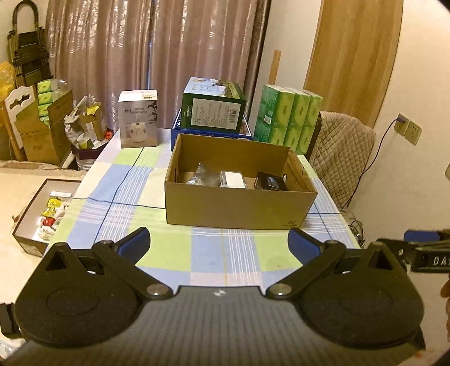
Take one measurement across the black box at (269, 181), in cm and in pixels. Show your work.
Actual size ≈ 8.6 cm
Endpoints: (255, 180), (285, 183)
Size in pixels = √((285 − 255)² + (183 − 180)²) = 30 px
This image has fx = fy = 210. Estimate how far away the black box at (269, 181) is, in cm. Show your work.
Depth = focal length × actual size / size in pixels = 210 × 8.6 / 30 = 60.2 cm
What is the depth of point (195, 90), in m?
0.637
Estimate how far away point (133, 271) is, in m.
0.069
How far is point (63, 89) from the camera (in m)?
1.065
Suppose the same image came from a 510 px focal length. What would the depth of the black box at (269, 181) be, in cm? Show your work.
Depth = focal length × actual size / size in pixels = 510 × 8.6 / 30 = 146.2 cm
